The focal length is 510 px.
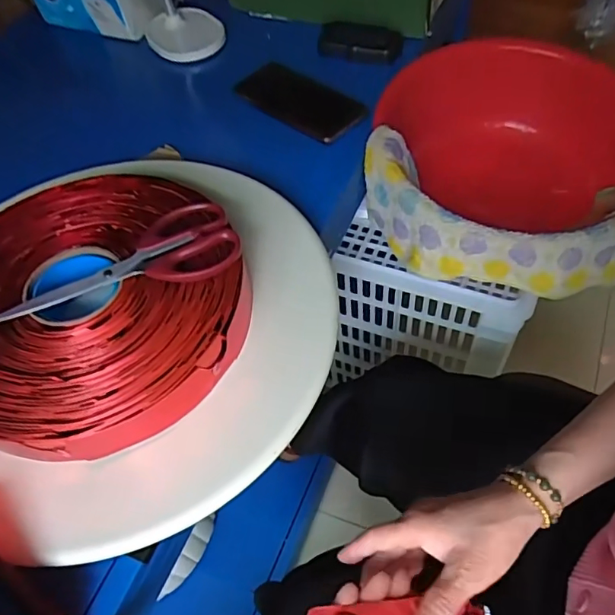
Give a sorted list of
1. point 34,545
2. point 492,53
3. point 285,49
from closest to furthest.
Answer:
point 34,545
point 492,53
point 285,49

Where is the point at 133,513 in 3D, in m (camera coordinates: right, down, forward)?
(-0.127, 0.152, 0.366)

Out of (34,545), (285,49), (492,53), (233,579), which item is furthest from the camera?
(233,579)

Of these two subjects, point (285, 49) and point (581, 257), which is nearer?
point (581, 257)

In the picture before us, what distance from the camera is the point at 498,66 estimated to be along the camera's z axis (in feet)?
2.229

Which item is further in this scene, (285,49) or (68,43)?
(68,43)

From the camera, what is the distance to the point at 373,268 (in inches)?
25.95

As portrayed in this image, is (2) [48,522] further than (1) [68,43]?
No

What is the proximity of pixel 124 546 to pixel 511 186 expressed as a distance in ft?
2.168

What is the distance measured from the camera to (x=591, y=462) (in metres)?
0.319

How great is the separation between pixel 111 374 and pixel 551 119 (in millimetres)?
637

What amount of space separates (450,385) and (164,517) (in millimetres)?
314

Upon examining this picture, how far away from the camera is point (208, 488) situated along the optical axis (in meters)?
0.372

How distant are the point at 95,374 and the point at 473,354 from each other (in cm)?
49.9

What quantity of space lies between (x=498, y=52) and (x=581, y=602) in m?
0.638

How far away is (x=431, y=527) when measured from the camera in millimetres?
325

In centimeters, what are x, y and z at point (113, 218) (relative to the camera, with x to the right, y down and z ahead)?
(-17.6, -7.8, 49.3)

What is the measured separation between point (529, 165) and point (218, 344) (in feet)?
1.801

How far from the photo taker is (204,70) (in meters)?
0.780

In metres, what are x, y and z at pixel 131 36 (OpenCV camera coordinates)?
(-0.252, -0.386, 0.815)

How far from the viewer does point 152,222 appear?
18.78 inches

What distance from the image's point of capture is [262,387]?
1.397ft

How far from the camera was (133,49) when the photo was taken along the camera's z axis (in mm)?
814
